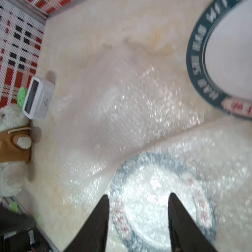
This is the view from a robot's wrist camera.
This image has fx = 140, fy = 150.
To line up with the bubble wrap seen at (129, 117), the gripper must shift left.
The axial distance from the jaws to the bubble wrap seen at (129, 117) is 22.1 centimeters.
